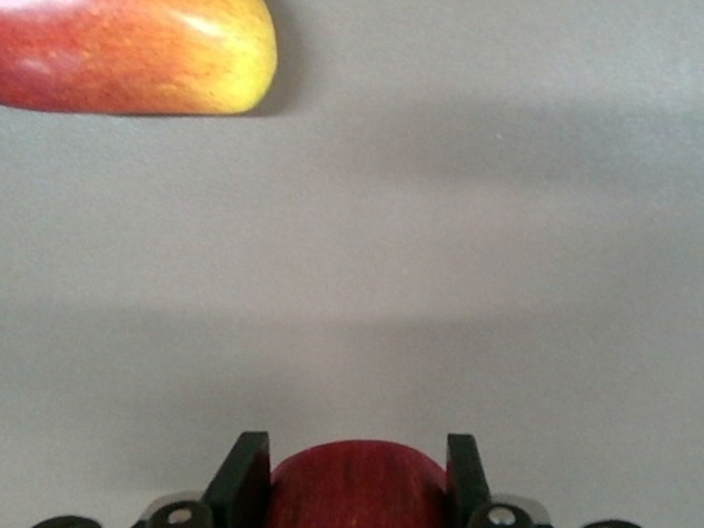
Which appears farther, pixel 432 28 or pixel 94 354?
pixel 94 354

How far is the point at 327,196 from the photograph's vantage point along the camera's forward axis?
0.783 ft

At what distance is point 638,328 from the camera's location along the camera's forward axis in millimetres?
255

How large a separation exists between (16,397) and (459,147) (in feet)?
0.69

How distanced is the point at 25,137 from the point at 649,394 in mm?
282

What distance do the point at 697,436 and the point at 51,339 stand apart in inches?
11.44

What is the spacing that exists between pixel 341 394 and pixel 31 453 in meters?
0.14

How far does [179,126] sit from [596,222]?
0.17 metres

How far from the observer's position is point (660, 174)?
0.24 m

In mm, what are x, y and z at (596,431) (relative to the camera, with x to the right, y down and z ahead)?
(113, 78, 269)

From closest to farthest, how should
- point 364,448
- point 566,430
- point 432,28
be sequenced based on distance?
1. point 364,448
2. point 432,28
3. point 566,430

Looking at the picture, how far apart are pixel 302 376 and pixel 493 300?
0.288 ft

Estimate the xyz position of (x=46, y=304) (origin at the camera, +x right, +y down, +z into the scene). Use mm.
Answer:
(-123, 16, 249)

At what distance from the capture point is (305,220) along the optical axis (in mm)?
241

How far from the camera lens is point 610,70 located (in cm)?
22.7

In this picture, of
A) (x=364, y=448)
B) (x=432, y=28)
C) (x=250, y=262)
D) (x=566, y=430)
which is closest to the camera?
(x=364, y=448)

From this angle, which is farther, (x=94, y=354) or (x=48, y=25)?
(x=94, y=354)

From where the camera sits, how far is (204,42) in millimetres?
179

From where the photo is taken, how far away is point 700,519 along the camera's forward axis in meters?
0.28

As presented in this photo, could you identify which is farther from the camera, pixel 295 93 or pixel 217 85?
pixel 295 93

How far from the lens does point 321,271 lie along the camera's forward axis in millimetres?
247

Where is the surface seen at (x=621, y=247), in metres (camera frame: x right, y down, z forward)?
(0.114, -0.007, 0.246)

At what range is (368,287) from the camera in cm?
24.9
